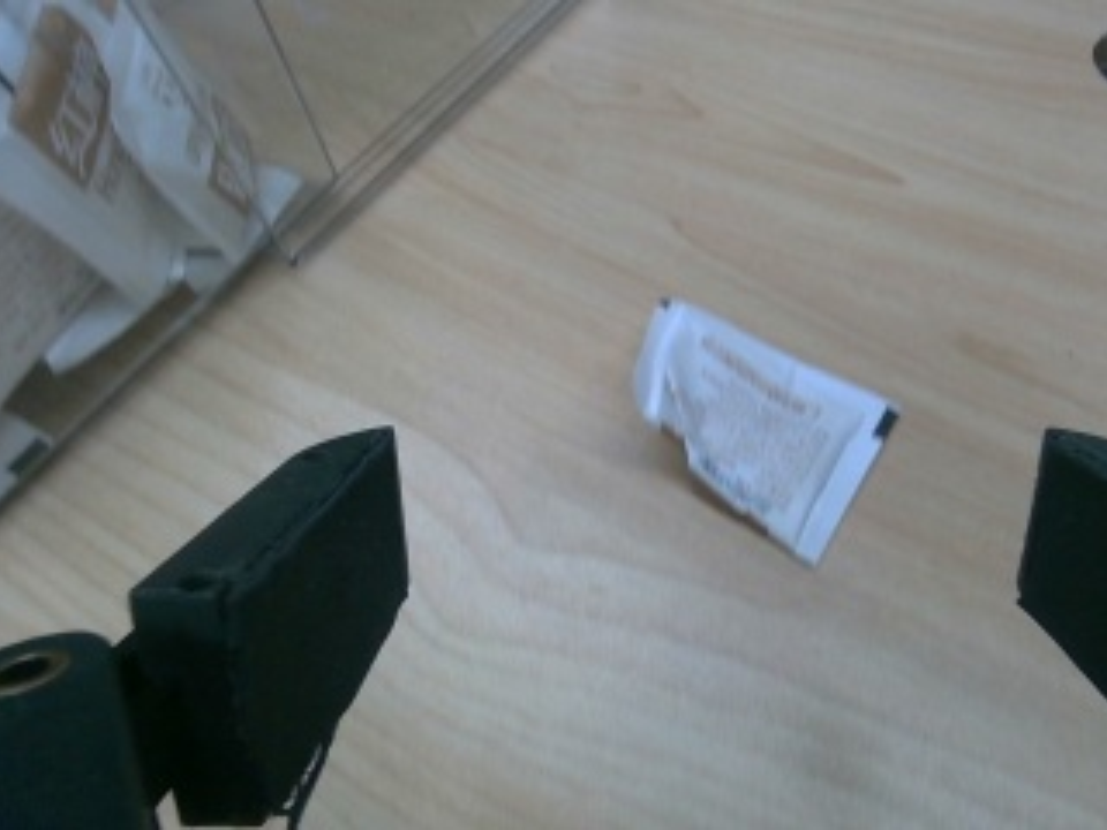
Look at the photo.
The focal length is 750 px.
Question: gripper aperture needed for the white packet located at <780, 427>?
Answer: About 0.061 m across.

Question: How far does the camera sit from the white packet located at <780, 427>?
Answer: 0.187 m.

